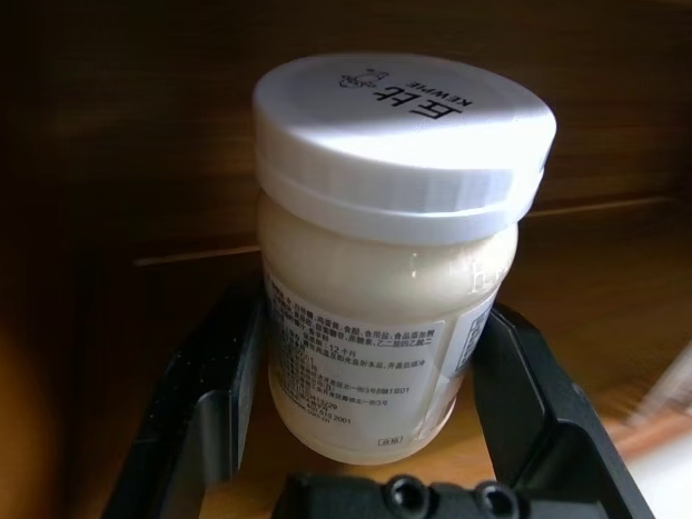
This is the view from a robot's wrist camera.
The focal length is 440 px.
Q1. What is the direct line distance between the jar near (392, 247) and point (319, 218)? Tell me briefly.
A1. Just about 1.1 centimeters.

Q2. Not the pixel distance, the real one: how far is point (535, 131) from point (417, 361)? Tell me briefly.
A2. 4.2 centimeters or so.

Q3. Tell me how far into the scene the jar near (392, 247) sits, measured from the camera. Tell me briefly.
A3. I'd estimate 6.4 centimeters.

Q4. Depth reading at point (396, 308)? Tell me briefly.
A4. Estimated at 6.9 centimeters.

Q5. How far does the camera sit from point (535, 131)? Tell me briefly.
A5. It's roughly 6.6 centimeters from the lens.

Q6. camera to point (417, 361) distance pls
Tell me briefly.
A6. Close to 7.7 centimeters.

